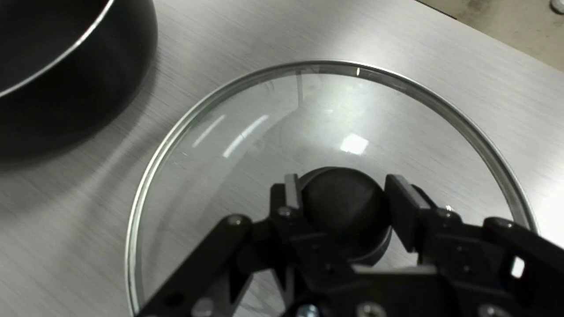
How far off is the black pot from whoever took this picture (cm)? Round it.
21
